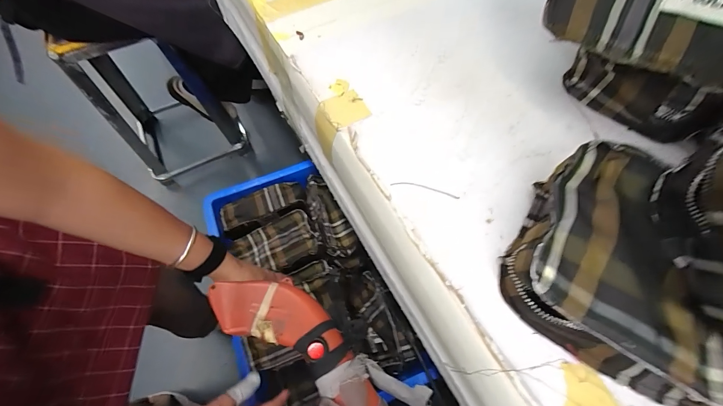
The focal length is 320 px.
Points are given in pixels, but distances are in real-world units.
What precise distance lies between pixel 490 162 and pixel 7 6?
1096mm

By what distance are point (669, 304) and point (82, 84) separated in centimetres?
124.1

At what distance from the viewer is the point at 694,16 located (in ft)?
0.750

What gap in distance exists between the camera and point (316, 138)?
15.47 inches

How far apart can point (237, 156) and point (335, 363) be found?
1.195 meters

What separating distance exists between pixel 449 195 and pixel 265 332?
21.3 cm

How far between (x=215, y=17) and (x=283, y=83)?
0.533 meters

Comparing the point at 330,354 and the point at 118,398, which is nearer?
the point at 330,354

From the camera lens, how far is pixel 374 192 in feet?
0.913

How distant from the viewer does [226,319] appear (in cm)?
30.4

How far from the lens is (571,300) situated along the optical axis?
0.591ft

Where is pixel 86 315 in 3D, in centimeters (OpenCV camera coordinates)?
(-40.6, 16.6, 46.6)

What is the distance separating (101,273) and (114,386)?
6.99 inches

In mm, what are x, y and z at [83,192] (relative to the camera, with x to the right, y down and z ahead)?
(-270, -10, 306)

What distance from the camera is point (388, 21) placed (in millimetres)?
381

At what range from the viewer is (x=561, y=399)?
0.201 metres

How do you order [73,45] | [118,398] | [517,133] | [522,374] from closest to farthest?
[522,374], [517,133], [118,398], [73,45]

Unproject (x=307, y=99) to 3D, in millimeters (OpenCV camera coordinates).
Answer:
(-59, -113, 346)

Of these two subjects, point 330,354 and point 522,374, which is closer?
point 522,374

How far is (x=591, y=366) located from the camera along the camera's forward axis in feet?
0.687

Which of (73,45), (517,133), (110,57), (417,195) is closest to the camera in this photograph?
(417,195)

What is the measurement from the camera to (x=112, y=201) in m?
0.328

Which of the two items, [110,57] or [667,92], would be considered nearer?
[667,92]
